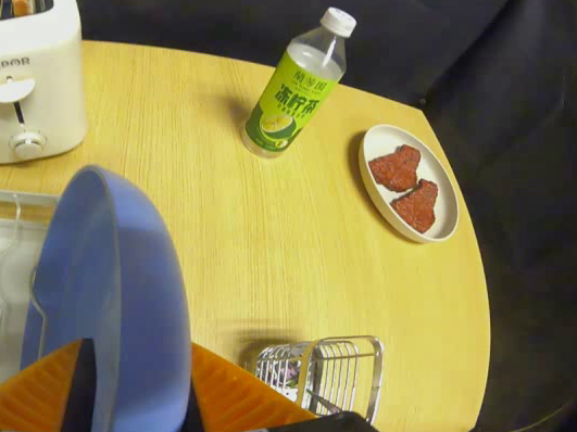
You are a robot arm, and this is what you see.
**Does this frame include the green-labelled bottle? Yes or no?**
Yes

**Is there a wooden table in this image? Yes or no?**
Yes

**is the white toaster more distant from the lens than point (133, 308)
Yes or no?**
Yes

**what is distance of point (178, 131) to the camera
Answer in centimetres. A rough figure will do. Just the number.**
38

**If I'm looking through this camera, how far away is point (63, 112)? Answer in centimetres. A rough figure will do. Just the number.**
24

